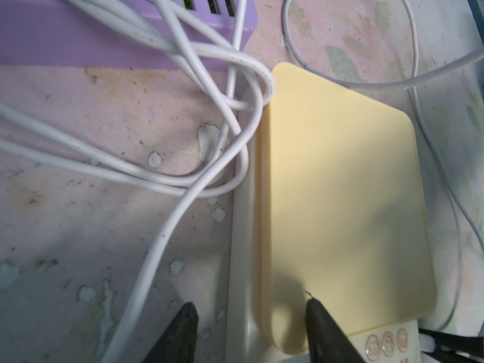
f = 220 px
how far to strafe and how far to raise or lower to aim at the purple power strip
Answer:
left 7.9 centimetres / up 9.7 centimetres
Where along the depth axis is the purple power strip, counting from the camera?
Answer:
7.2 centimetres
